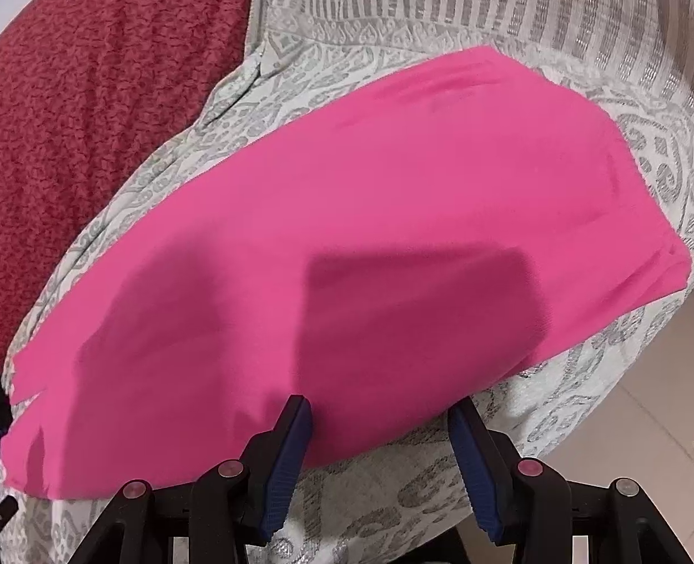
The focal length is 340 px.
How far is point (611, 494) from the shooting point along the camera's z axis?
0.050m

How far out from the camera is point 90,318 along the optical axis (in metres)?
0.276

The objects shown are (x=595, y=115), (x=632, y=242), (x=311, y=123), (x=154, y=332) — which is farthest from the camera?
(x=311, y=123)

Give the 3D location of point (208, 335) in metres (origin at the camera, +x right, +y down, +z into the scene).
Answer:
(-0.077, 0.028, 0.178)

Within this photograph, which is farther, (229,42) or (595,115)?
(229,42)

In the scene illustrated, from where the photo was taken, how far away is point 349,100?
268 mm

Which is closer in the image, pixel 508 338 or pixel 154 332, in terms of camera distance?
pixel 508 338

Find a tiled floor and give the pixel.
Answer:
(684, 397)

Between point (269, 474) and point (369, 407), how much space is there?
50mm

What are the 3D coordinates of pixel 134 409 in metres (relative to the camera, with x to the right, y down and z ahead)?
(-0.141, 0.078, 0.180)

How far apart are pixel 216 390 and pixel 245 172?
0.618 ft

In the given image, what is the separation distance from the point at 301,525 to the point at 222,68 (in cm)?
60.2

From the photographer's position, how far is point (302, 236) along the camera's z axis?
174 millimetres

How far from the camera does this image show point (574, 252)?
108 millimetres

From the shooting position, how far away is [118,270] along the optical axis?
11.47 inches

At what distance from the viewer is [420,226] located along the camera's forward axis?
5.66 inches

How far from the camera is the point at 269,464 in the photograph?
0.077 meters

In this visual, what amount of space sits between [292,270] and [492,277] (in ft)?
0.308
